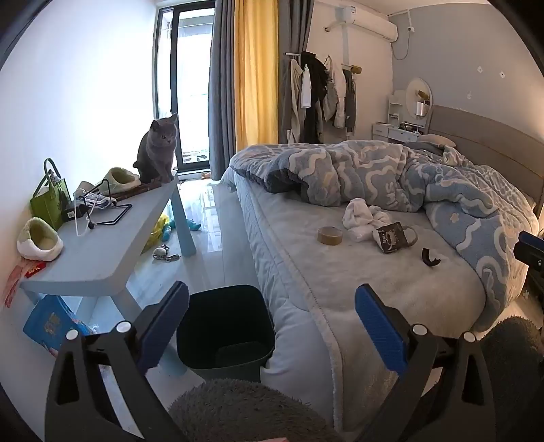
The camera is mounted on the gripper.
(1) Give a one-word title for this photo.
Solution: Bedroom
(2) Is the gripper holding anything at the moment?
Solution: No, its fingers are open and nothing is held between them.
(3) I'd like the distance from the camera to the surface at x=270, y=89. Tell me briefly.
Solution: The camera is 174.6 centimeters from the surface at x=270, y=89.
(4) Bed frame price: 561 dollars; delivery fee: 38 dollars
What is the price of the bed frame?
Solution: The bed frame costs 561 dollars.
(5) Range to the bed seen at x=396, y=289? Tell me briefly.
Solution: Roughly 28.8 centimeters.
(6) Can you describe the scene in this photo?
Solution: This is a bedroom with a large bed, a rumpled patterned quilt pushed to one side and a few small items lying on the sheet. To the left, a grey cat sits on a grey table that also holds shoes and a green bag, and an empty-looking black bin stands on the floor by the bed. Clothes hang beside grey and yellow curtains near a tall window at the back.
